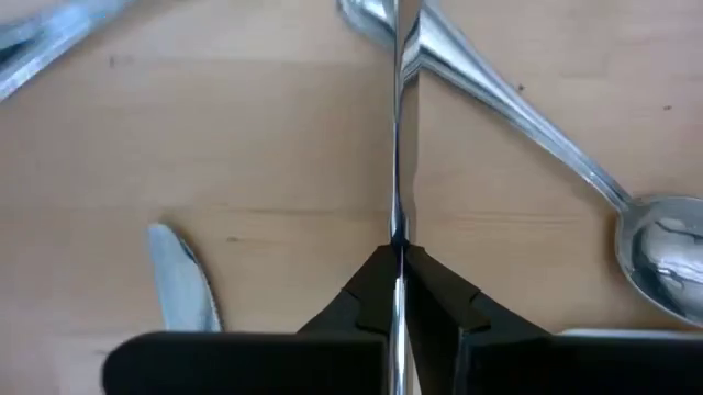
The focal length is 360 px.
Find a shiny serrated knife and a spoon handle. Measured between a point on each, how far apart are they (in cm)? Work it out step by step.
Shiny serrated knife: at (187, 300), depth ≈ 12.4 cm
Spoon handle: at (453, 59), depth ≈ 11.2 cm
Gap in the image plane ≈ 12.0 cm
Depth gap = 12.4 − 11.2 = 1.2 cm
Total distance = √(gap in the image plane² + depth gap²) = √(12.0² + 1.2²) = 12.1 cm
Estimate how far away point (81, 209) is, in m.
0.12
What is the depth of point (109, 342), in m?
0.13
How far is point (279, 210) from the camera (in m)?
0.12
